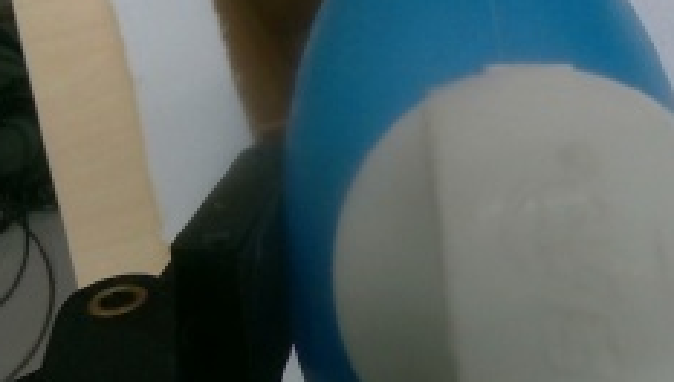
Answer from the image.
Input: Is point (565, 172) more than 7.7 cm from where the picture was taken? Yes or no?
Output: No.
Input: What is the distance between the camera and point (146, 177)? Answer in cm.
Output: Depth: 51.2 cm.
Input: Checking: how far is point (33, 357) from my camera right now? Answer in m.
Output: Depth: 1.252 m.
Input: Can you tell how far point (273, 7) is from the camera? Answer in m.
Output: Maybe 0.401 m.
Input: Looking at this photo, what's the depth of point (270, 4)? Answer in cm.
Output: Its depth is about 39.5 cm.
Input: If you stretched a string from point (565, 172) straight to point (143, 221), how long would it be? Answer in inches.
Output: Best guess: 19.2 in.
